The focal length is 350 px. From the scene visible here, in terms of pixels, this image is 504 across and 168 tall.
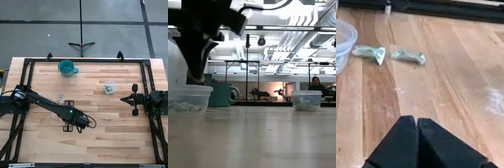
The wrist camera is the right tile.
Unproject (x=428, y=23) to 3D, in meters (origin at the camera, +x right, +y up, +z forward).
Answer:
(0.014, 0.120, 0.706)

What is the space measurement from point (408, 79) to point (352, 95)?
0.298ft

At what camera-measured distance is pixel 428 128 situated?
0.324 ft

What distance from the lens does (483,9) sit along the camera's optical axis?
0.81m

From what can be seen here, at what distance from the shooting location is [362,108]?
15.87 inches

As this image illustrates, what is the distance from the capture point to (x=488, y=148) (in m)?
0.38

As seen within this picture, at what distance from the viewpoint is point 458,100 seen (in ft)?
1.51

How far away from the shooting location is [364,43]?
0.56 m

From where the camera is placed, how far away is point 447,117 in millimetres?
422

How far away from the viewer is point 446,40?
63.9cm

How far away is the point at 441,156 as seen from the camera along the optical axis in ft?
0.26

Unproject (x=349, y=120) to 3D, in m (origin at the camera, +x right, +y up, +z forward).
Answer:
(-0.077, -0.039, 0.380)

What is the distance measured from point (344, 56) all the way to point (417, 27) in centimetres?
25.4

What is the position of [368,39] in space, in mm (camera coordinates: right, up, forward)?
(-87, 73, 580)
